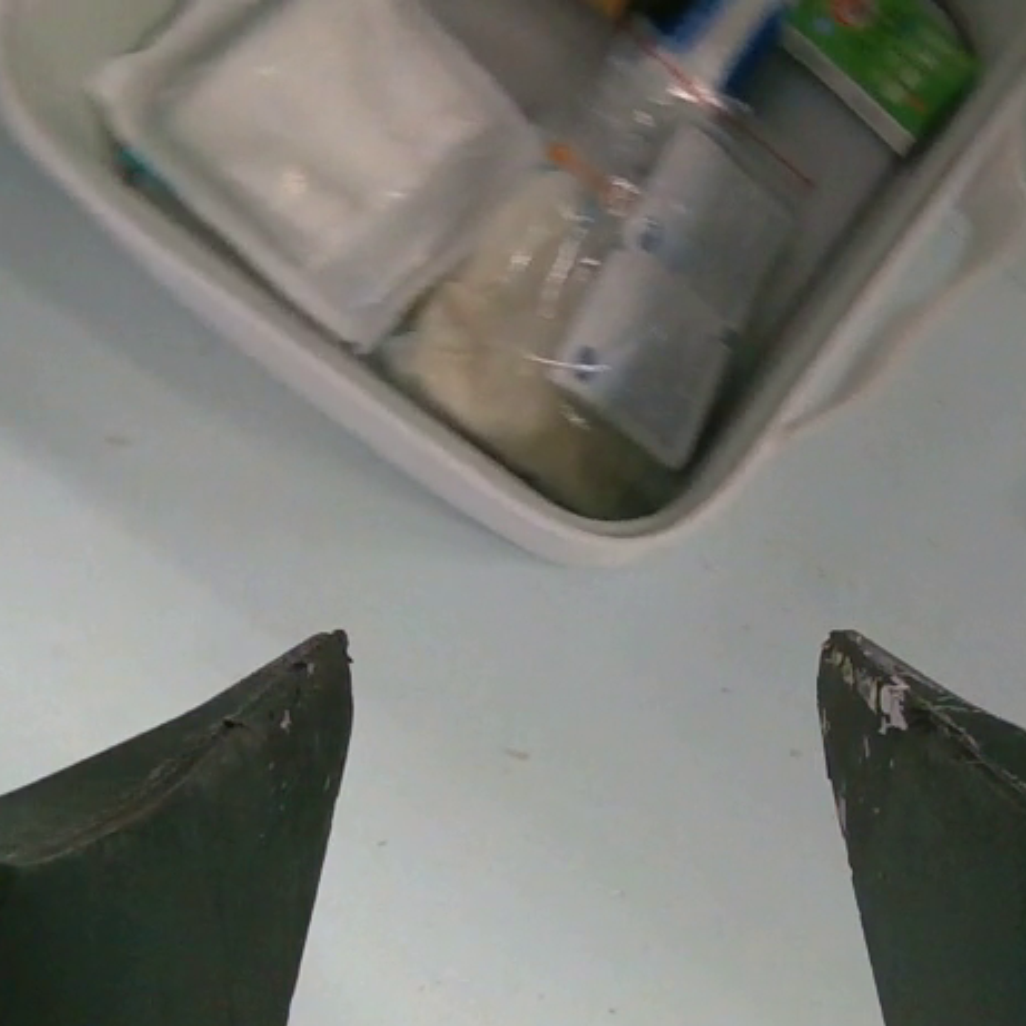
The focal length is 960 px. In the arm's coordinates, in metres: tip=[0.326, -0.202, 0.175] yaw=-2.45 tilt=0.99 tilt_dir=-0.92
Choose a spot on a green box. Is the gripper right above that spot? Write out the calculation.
Green box: pixel (882, 50)
Spot straight below the gripper: (555, 654)
Offset right in the picture ≈ 0.106 m
Offset up in the picture ≈ 0.197 m
Picture right, in the arm's axes = (cos(yaw), sin(yaw)) = (cos(-2.45), sin(-2.45)) = (-0.770, -0.638)
Picture up, in the arm's axes = (-sin(yaw), cos(yaw)) = (0.638, -0.770)
Move = offset right · picture right + offset up · picture up = 0.106 · (-0.770, -0.638) + 0.197 · (0.638, -0.770) = (0.044, -0.219) m
New position = tip + move = (0.326, -0.202) + (0.044, -0.219) = (0.370, -0.421) m
Distance to move = √(0.044² + (-0.219)²) = 0.223 m
Lined up (within 0.02 m)? 0.223 ≥ 0.02, so no
